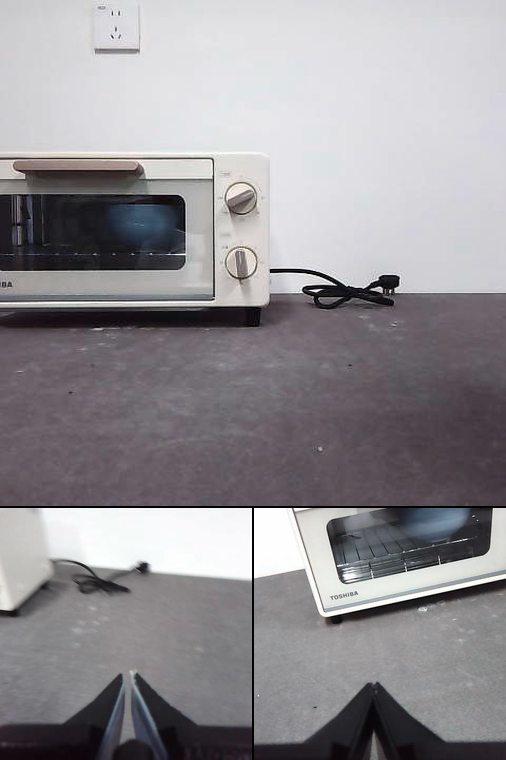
> How far does the spot at 373,654 lie from the point of view of this shot (cm)? Roughly is fine.
35 centimetres
> Give me the depth of the spot at 487,523. Give it in cm. Roughly is fine.
37 centimetres
> Depth to the spot at 402,689, please. Give it in cm. Roughly is fine.
29 centimetres
> Tell me the distance from the viewpoint to the spot at 338,649. Give it in cm. Roughly is fine.
37 centimetres
> Give me the depth of the spot at 274,683. Give it in cm. Roughly is fine.
33 centimetres
> closer to camera: the spot at 471,696 or the spot at 435,658?
the spot at 471,696
